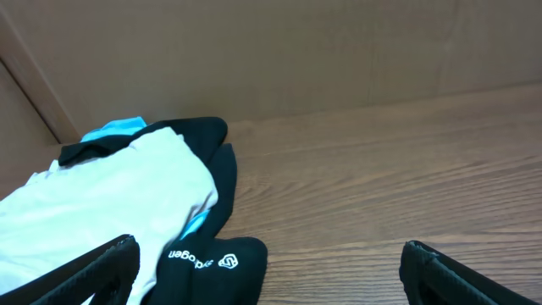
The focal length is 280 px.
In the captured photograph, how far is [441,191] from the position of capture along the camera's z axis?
13.56 inches

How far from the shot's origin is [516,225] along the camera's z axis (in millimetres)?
286

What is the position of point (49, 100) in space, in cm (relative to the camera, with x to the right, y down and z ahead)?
(-47.9, -11.4, 58.5)

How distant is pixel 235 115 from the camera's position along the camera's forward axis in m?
0.61

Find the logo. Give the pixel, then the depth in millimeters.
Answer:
[207, 262], 263 millimeters

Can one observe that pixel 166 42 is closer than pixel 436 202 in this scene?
No

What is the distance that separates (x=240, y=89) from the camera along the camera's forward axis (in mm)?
575

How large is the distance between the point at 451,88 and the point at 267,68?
0.40 metres

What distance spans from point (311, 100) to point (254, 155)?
197 millimetres

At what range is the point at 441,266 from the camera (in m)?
0.07

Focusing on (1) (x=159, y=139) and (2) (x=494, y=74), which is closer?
(1) (x=159, y=139)

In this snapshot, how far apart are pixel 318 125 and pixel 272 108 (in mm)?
113

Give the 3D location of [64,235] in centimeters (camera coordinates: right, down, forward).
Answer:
(-23.9, 9.5, 31.3)

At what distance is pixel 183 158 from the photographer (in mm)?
430

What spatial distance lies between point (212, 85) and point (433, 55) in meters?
0.45

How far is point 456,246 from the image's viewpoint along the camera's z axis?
274 millimetres

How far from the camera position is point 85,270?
0.228 feet

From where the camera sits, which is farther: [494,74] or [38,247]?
[494,74]
